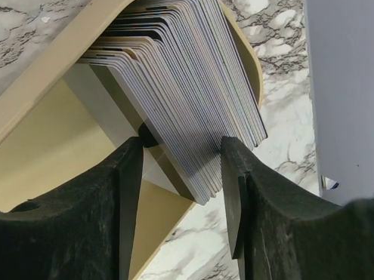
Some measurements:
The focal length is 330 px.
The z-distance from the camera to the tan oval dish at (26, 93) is 12.2 cm.
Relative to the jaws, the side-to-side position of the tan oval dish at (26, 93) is 5.7 cm to the left.
